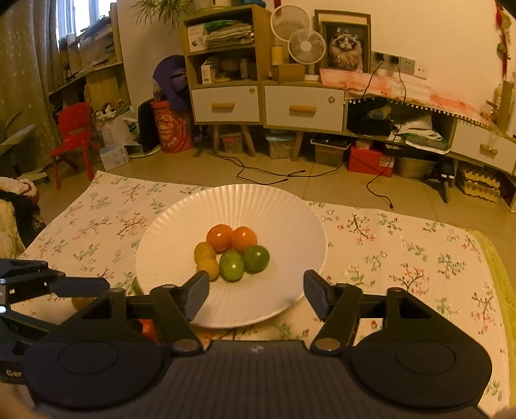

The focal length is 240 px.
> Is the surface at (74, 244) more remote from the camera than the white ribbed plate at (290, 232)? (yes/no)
yes
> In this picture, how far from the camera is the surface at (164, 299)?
roughly 3.2 in
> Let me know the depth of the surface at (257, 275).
roughly 10.0 in
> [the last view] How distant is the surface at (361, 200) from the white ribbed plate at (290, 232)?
roughly 29.4 in
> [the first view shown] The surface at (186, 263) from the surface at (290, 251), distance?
roughly 4.8 in
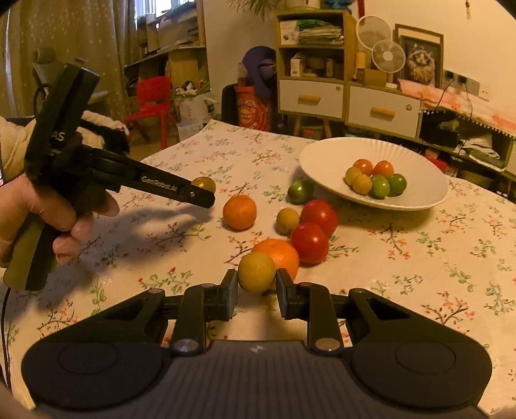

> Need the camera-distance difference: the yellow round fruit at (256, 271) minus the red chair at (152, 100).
roughly -53.8 in
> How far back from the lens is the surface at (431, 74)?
roughly 33.6 in
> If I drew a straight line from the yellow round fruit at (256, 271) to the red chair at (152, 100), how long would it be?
roughly 71.8 in
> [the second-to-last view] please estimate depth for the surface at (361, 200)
roughly 35.9 in
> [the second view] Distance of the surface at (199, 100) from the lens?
roughly 59.9 in
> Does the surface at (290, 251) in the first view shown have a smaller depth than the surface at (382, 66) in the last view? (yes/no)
yes
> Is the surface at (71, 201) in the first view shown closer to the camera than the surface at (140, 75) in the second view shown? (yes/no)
yes
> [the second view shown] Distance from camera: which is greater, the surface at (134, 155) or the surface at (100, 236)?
the surface at (134, 155)
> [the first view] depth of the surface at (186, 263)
roughly 10.6 in
